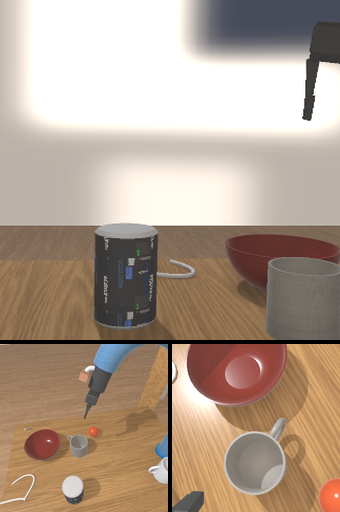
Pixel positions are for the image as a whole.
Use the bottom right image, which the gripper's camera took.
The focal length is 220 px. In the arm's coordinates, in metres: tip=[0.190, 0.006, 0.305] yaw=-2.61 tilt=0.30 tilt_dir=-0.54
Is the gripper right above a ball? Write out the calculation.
Ball: pixel (339, 496)
Spot straight below the gripper: (288, 483)
Error right in the picture ≈ 0.066 m
Error up in the picture ≈ -0.011 m
Picture right, in the arm's axes = (cos(yaw), sin(yaw)) = (cos(-2.61), sin(-2.61)) = (-0.862, -0.507)
Picture up, in the arm's axes = (-sin(yaw), cos(yaw)) = (0.507, -0.862)
Move = error right · picture right + error up · picture up = 0.066 · (-0.862, -0.507) + (-0.011) · (0.507, -0.862) = (-0.062, -0.024) m
Goal = tip + move = (0.190, 0.006) + (-0.062, -0.024) = (0.128, -0.018) m
Length of the move = √((-0.062)² + (-0.024)²) = 0.066 m
Lined up (within 0.02 m)? 0.066 ≥ 0.02, so no
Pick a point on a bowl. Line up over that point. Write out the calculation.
Bowl: pixel (236, 359)
Spot straight below the gripper: (288, 483)
Error right in the picture ≈ -0.099 m
Error up in the picture ≈ 0.223 m
Picture right, in the arm's axes = (cos(yaw), sin(yaw)) = (cos(-2.61), sin(-2.61)) = (-0.862, -0.507)
Picture up, in the arm's axes = (-sin(yaw), cos(yaw)) = (0.507, -0.862)
Move = error right · picture right + error up · picture up = -0.099 · (-0.862, -0.507) + 0.223 · (0.507, -0.862) = (0.198, -0.142) m
Goal = tip + move = (0.190, 0.006) + (0.198, -0.142) = (0.388, -0.136) m
Length of the move = √(0.198² + (-0.142)²) = 0.244 m
Lined up already (within 0.02 m)? 0.244 ≥ 0.02, so no
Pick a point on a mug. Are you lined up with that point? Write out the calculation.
Mug: pixel (256, 461)
Spot straight below the gripper: (288, 483)
Error right in the picture ≈ -0.052 m
Error up in the picture ≈ 0.033 m
Picture right, in the arm's axes = (cos(yaw), sin(yaw)) = (cos(-2.61), sin(-2.61)) = (-0.862, -0.507)
Picture up, in the arm's axes = (-sin(yaw), cos(yaw)) = (0.507, -0.862)
Move = error right · picture right + error up · picture up = -0.052 · (-0.862, -0.507) + 0.033 · (0.507, -0.862) = (0.062, -0.002) m
Goal = tip + move = (0.190, 0.006) + (0.062, -0.002) = (0.252, 0.004) m
Length of the move = √(0.062² + (-0.002)²) = 0.062 m
Lined up (within 0.02 m)? 0.062 ≥ 0.02, so no
